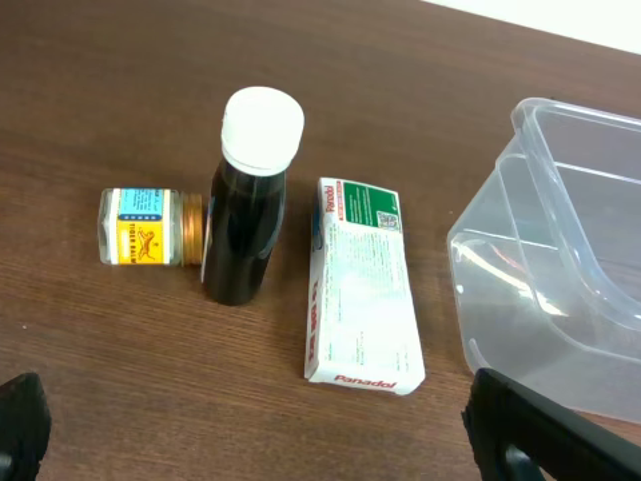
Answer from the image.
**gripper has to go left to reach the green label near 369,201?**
Nope

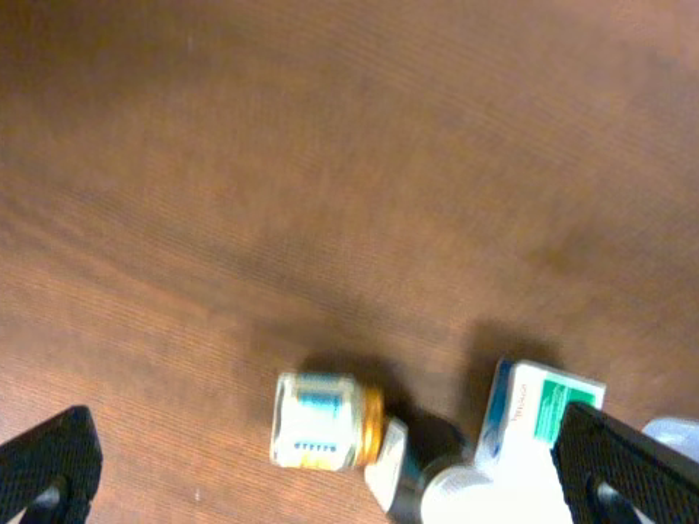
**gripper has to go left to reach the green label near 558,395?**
Nope

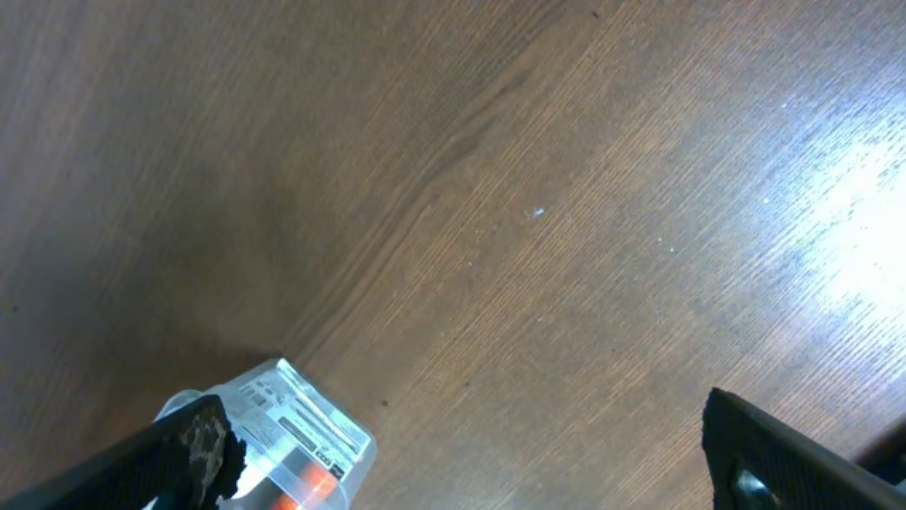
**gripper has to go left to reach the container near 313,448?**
Yep

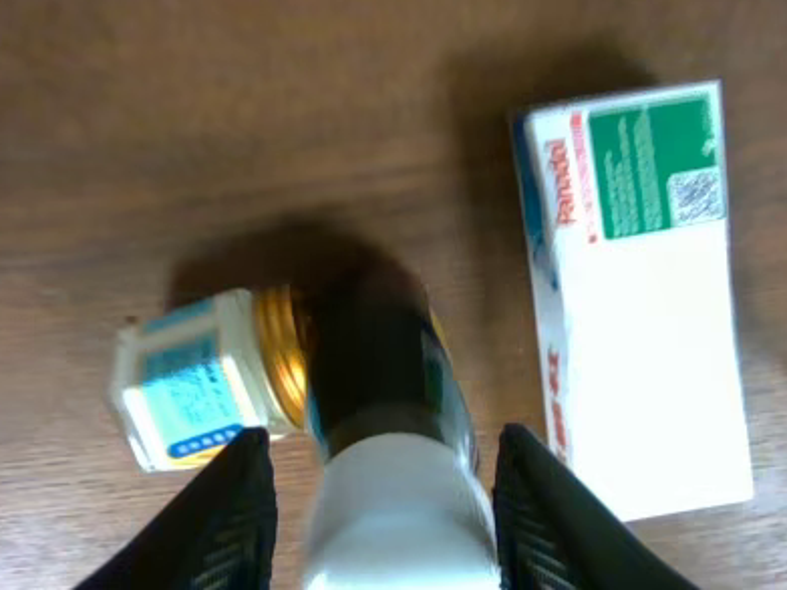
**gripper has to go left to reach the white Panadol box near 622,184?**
Nope

